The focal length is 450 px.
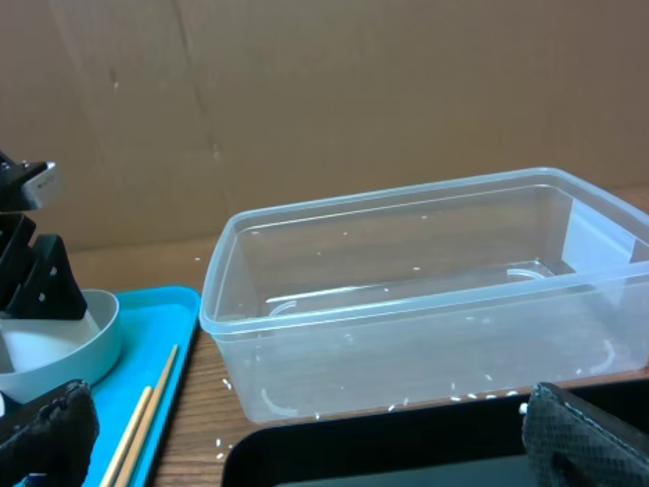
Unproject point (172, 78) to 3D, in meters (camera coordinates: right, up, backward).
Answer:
(-0.188, 0.204, -0.547)

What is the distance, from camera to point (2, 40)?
1.724 feet

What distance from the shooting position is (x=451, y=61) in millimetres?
539

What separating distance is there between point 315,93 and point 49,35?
0.328 metres

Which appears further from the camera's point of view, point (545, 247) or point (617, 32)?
point (617, 32)

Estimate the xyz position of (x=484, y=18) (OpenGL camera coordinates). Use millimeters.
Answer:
(183, 257, -517)

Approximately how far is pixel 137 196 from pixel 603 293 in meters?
0.561

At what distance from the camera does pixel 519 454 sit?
274 millimetres

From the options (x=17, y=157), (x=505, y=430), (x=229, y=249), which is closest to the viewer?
(x=505, y=430)

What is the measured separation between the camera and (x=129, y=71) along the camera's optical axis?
1.782ft

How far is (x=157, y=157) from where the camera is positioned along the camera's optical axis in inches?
23.46

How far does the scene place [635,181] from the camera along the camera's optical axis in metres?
0.609

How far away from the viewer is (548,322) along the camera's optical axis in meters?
0.293

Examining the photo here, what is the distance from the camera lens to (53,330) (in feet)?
1.262

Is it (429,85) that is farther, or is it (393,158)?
(393,158)

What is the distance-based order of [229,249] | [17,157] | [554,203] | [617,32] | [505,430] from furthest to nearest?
[17,157], [617,32], [554,203], [229,249], [505,430]

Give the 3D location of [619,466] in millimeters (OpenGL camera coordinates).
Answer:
(44, -34, -69)

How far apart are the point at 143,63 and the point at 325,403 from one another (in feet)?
1.499

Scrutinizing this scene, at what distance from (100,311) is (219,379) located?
0.148 m

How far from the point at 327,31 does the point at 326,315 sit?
38.5cm

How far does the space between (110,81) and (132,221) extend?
0.638 feet

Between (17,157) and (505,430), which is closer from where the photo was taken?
(505,430)

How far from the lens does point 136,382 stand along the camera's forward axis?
0.378 m
